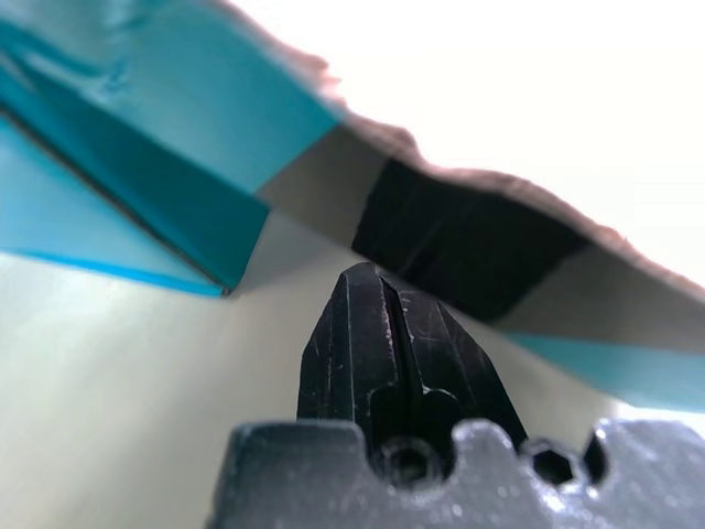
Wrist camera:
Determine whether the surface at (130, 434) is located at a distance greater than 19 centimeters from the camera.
No.
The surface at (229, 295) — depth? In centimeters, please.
Approx. 10.3 centimeters.
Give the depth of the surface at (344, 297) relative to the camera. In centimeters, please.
Approx. 7.3 centimeters.
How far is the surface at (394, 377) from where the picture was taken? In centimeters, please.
Approx. 6.1 centimeters.
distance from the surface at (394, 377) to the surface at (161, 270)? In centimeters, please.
Approx. 6.0 centimeters.
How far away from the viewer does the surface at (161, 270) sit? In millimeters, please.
Approx. 96 millimeters.
